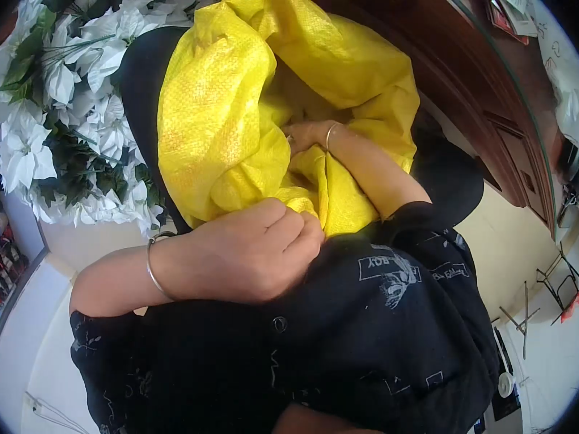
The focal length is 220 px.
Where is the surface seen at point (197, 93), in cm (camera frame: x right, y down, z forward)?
(-5.7, -7.8, 11.6)

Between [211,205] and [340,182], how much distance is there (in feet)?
0.641

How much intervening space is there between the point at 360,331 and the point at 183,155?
0.170m

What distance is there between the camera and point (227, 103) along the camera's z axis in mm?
130

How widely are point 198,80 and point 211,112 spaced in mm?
24

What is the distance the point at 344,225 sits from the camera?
24.3 centimetres

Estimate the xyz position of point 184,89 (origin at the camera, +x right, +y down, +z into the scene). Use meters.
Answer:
(-0.066, -0.082, 0.113)

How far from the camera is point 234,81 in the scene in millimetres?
128

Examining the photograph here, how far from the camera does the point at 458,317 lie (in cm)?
13.1

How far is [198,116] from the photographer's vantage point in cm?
12.4

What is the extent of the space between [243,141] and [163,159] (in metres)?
0.056

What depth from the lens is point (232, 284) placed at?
14.0 centimetres

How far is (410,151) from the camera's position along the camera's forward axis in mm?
347

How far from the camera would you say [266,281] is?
0.137 metres

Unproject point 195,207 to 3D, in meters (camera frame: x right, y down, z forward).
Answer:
(-0.066, -0.007, 0.147)

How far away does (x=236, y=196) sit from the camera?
155mm
